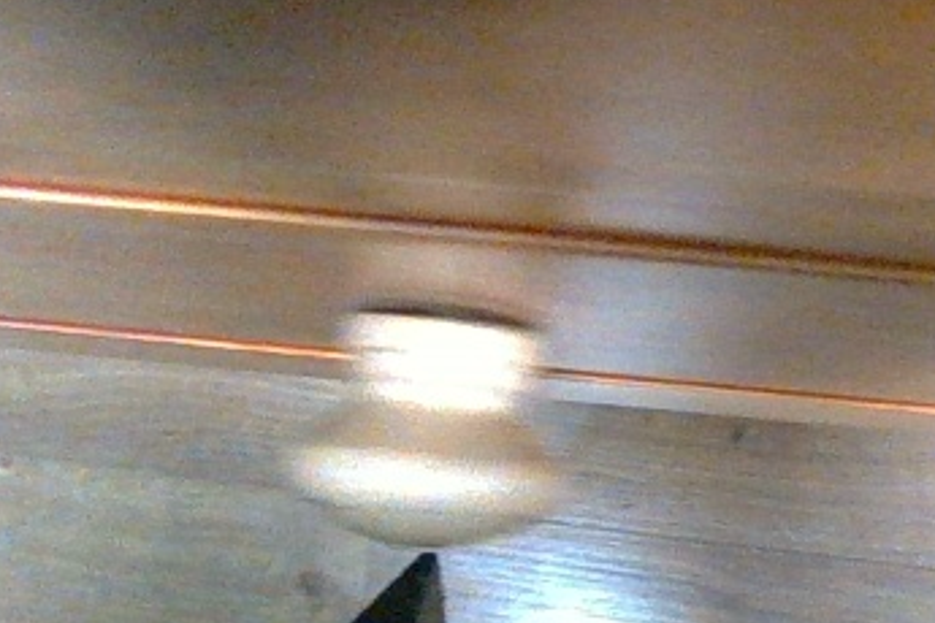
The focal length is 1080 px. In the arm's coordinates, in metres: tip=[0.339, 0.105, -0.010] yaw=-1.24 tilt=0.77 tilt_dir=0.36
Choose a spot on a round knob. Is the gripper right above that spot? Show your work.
Round knob: pixel (432, 429)
Spot straight below the gripper: (653, 602)
Offset right in the picture ≈ -0.023 m
Offset up in the picture ≈ 0.012 m
Picture right, in the arm's axes = (cos(yaw), sin(yaw)) = (cos(-1.24), sin(-1.24)) = (0.325, -0.946)
Picture up, in the arm's axes = (-sin(yaw), cos(yaw)) = (0.946, 0.325)
Move = offset right × picture right + offset up × picture up = -0.023 × (0.325, -0.946) + 0.012 × (0.946, 0.325) = (0.004, 0.026) m
New position = tip + move = (0.339, 0.105) + (0.004, 0.026) = (0.343, 0.131) m
Distance to move = √(0.004² + 0.026²) = 0.026 m
Lined up (within 0.02 m)? 0.026 ≥ 0.02, so no
